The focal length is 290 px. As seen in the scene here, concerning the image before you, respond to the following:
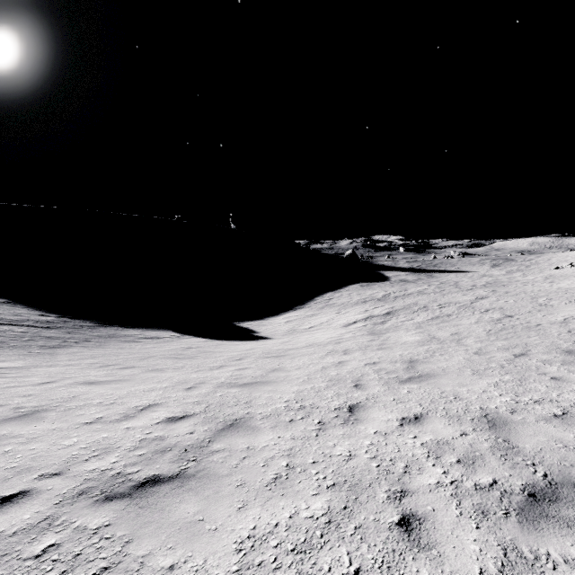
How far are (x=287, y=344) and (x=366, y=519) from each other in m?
12.4

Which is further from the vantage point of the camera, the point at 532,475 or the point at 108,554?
the point at 532,475

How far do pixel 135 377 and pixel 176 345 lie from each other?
25.3ft

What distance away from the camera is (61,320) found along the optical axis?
70.1 feet

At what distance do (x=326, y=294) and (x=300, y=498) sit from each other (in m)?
36.1

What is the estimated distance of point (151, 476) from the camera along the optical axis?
3.51 metres

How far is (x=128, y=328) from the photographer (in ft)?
72.2

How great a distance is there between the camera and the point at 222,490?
326 cm

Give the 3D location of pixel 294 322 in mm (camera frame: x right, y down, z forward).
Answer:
(567, 2988, 24203)

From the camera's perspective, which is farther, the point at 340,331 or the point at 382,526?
the point at 340,331

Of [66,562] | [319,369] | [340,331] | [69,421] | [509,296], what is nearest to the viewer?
[66,562]

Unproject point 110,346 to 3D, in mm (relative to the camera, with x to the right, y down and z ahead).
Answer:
(-9537, 3163, 15453)

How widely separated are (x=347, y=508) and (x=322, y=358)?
304 inches

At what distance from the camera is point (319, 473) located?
3438 mm

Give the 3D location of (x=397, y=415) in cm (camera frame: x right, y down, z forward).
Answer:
(188, 218, 490)

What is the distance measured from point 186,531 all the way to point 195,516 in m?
0.19

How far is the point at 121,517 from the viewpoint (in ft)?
9.37

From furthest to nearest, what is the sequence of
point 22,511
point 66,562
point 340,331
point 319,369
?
point 340,331, point 319,369, point 22,511, point 66,562

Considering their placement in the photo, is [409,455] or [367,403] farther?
[367,403]

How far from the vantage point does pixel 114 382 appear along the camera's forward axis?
7996mm

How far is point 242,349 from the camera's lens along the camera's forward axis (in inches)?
568

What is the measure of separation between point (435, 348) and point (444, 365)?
100 inches

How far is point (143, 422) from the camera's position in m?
5.12
